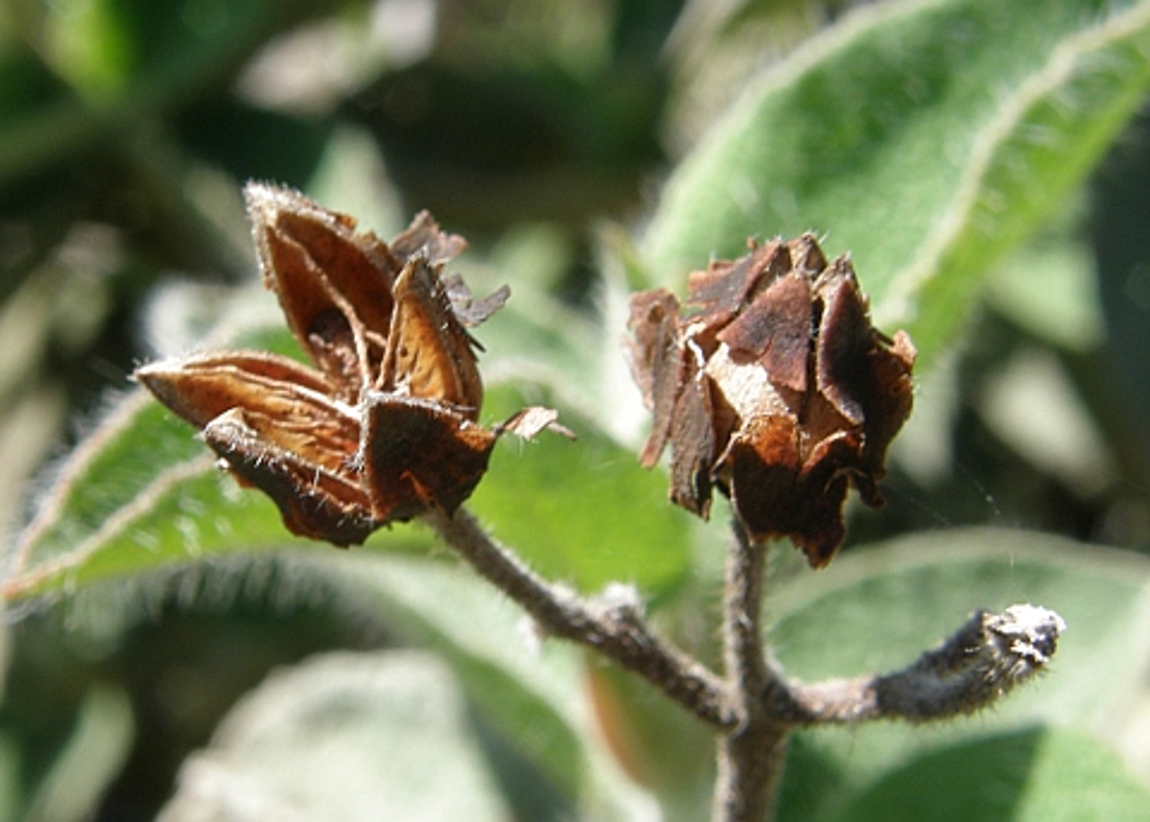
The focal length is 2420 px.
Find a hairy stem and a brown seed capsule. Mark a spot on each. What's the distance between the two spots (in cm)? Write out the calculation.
Hairy stem: pixel (590, 621), depth ≈ 7.2 cm
Brown seed capsule: pixel (358, 377), depth ≈ 6.9 cm
Difference across the image ≈ 1.0 cm
Depth difference = 7.2 - 6.9 = 0.3 cm
Distance = sqrt(difference across the image^2 + depth difference^2) = sqrt(1.0^2 + 0.3^2) = 1.0 cm
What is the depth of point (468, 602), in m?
0.10
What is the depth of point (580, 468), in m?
0.08
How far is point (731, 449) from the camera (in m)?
0.07
